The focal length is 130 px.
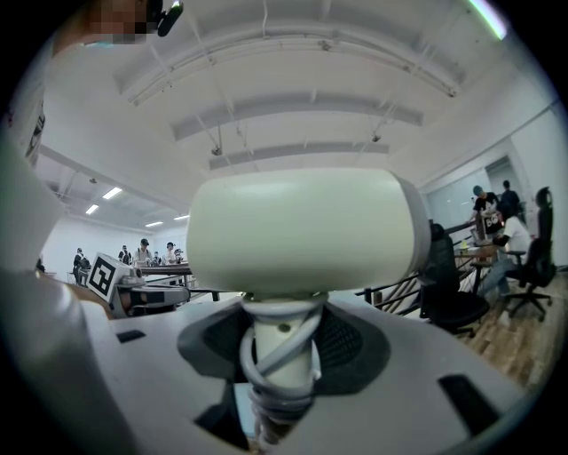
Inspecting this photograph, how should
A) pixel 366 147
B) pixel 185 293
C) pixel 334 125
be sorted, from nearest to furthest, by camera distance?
1. pixel 185 293
2. pixel 334 125
3. pixel 366 147

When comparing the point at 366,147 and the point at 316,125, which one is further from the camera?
the point at 366,147

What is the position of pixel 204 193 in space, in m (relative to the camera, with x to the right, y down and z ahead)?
(-0.044, -0.020, 0.064)

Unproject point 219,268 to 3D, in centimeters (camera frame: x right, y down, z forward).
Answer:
(-3.3, 1.9, 6.1)

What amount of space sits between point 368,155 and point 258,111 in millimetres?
3783

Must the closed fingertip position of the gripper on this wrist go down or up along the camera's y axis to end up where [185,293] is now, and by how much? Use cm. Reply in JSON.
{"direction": "down", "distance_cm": 6.7}

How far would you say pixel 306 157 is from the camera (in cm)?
391.0

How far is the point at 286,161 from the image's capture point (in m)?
4.005

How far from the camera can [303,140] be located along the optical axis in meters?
3.230

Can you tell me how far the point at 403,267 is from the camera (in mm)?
58

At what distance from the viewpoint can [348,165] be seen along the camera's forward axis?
4.503 meters

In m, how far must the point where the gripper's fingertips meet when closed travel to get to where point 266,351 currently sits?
0.048

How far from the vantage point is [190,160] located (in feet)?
9.975

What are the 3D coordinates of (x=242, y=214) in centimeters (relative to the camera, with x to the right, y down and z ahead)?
(-2.0, -0.7, 5.9)

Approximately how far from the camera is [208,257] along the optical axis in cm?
6.0

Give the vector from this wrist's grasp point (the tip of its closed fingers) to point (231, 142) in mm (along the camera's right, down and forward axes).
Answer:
(-1343, -2218, 2742)

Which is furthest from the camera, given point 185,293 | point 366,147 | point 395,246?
point 366,147

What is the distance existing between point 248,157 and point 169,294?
4.028 meters

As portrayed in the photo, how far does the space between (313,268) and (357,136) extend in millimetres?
4403

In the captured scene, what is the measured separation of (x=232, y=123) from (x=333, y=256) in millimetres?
3173

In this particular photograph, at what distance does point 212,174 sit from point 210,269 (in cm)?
486.4

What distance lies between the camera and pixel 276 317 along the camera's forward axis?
63 millimetres

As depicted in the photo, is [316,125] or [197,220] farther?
[316,125]

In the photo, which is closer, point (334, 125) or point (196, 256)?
point (196, 256)

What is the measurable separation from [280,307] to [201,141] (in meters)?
3.831

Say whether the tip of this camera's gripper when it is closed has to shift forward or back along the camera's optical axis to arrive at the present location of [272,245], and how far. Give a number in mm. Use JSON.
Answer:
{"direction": "back", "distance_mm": 48}

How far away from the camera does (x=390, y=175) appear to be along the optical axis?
6.2 centimetres
